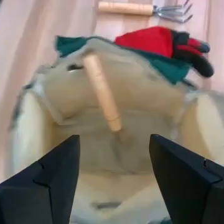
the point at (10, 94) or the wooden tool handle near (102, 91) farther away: point at (10, 94)
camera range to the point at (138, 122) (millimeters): 294
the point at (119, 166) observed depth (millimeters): 286
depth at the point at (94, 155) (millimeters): 289
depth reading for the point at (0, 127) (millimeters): 301
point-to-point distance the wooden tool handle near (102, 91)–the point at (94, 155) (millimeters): 126
